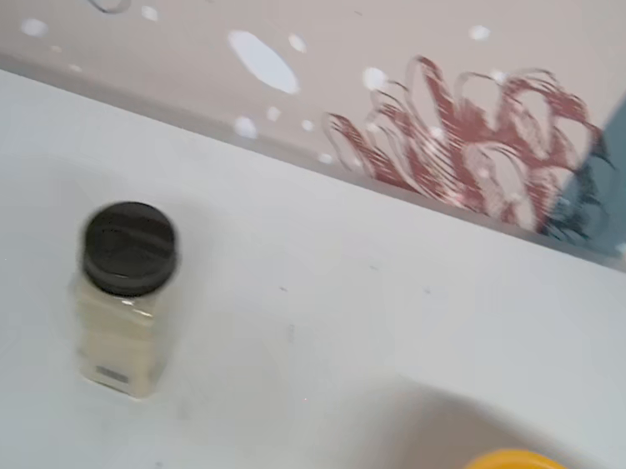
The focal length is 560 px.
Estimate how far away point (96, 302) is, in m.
0.252
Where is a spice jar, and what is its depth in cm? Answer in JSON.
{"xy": [128, 239], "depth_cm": 25.1}
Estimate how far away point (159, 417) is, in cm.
31.5
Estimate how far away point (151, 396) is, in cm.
32.1
